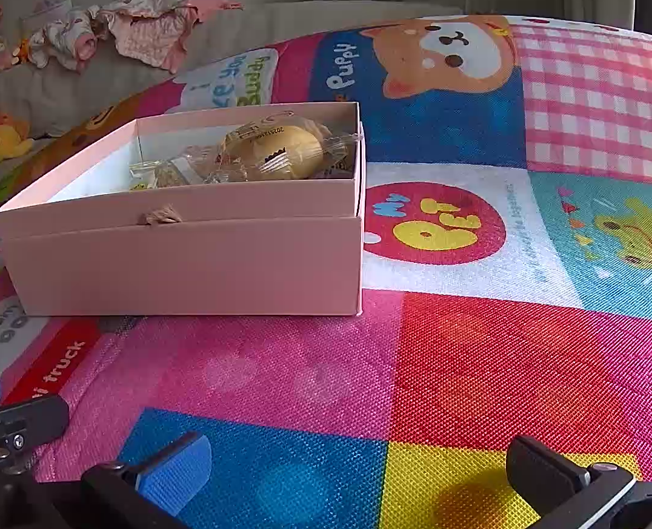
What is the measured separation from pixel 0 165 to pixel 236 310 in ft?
3.945

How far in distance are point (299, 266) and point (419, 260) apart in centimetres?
8.8

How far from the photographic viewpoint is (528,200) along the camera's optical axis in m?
0.331

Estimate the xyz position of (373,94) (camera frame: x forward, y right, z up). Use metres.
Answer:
(0.398, 0.041, 0.159)

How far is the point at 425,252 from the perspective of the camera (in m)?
0.269

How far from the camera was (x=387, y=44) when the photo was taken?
0.414m

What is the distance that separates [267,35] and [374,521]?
1097mm

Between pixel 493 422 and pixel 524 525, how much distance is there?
46 millimetres

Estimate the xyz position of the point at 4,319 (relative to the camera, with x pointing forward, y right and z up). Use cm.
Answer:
(22.7, -20.0, -2.6)

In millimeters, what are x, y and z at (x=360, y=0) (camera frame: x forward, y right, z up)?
(1018, 73, 686)

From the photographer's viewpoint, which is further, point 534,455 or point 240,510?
point 240,510

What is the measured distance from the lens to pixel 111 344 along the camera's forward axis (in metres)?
0.204

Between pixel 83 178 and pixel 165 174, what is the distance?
0.254 ft

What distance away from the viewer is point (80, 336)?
211mm

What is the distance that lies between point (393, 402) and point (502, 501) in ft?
0.191

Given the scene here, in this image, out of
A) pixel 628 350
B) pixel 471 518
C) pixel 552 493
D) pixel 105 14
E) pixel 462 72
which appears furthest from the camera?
pixel 105 14

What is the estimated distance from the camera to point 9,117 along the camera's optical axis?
1150 millimetres

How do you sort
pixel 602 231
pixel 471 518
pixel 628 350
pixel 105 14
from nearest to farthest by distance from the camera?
pixel 471 518 → pixel 628 350 → pixel 602 231 → pixel 105 14

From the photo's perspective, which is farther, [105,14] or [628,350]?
[105,14]

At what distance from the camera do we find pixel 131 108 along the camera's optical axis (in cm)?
46.4

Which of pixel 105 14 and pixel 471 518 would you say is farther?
pixel 105 14

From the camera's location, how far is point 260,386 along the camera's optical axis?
0.178 metres

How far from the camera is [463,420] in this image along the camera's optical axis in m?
0.158
